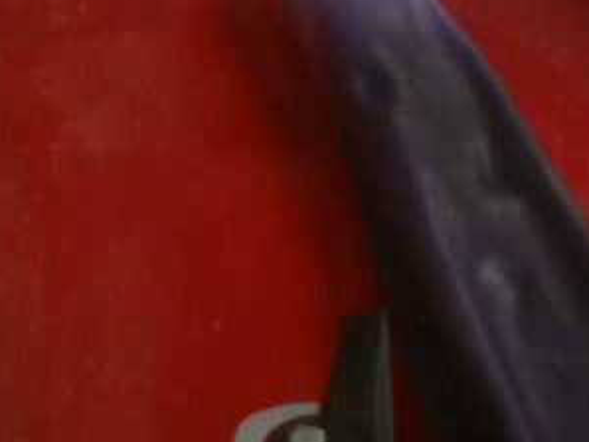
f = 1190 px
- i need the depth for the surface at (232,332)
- ~24.0 centimetres
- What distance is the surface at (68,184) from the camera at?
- ~25.5 centimetres
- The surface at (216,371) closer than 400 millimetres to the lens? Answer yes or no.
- Yes
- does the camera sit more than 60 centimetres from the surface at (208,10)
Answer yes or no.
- No
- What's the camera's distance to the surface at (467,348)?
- ~20.4 centimetres
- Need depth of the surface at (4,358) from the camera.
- ~23.6 centimetres
